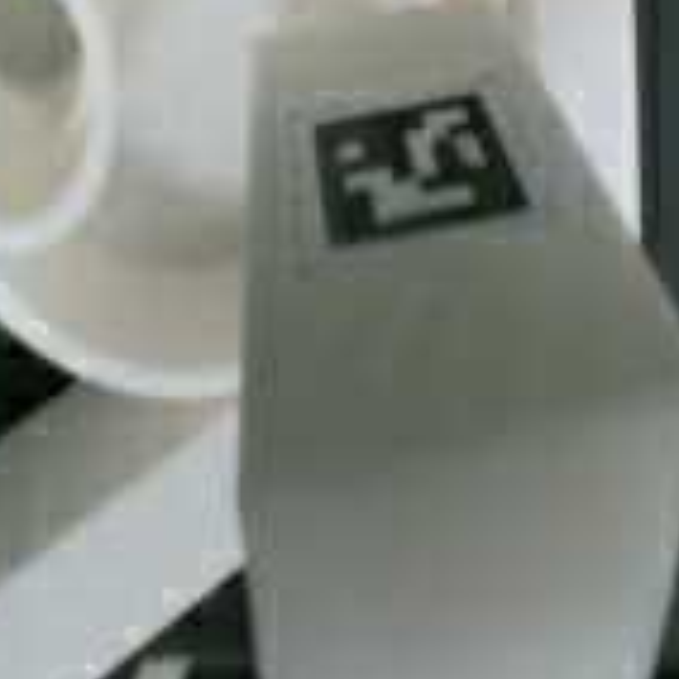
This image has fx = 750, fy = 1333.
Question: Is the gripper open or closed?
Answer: Can't tell; no gripper is clearly visible

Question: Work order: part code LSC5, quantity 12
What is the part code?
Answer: LSC5

Question: please estimate depth for the spot at pixel (150, 193)
Answer: The spot at pixel (150, 193) is at a depth of 14.8 cm.

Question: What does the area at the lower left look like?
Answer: White or grey bands with dark areas

Question: Tell me how far into the scene the spot at pixel (131, 624) sits, measured from the camera.
Answer: From the viewpoint of this photo, the spot at pixel (131, 624) is 15.1 cm away.

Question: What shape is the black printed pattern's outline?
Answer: Roughly square

Question: From where the camera is, is the spot at pixel (236, 609) the more distant one compared to the spot at pixel (26, 145)? Reply YES or NO.
Answer: YES

Question: The spot at pixel (652, 208) farther than the spot at pixel (222, 337) by?
Answer: Relative to the spot at pixel (222, 337), the spot at pixel (652, 208) is further back by 5.1 cm.

